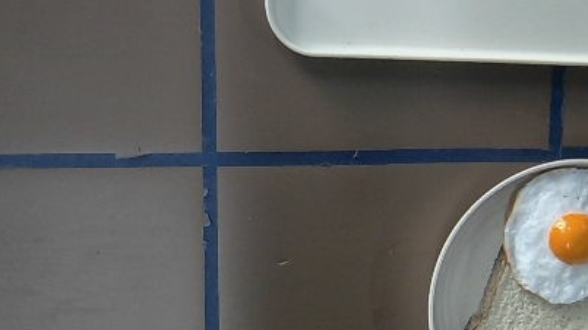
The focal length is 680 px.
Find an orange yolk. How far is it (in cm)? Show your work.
Location: (575, 231)
Edge pixels: (574, 213), (574, 263)
Span in pixels = 263 - 213 = 50 px
Real span: about 3.3 cm
Distance = focal length * real span / span in pixels = 680 * 3.3 / 50 = 44.9 cm
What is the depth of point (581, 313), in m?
0.47
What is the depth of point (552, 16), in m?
0.46
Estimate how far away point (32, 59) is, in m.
0.45
